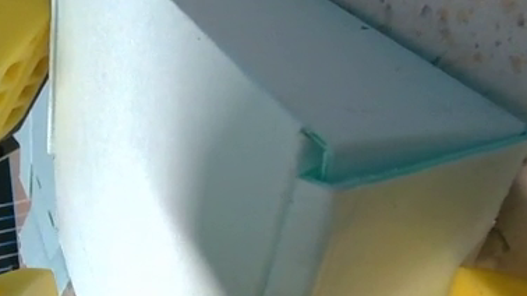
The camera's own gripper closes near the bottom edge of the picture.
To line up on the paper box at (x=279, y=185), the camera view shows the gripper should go up.
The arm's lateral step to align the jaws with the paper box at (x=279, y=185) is 0.4 cm right.
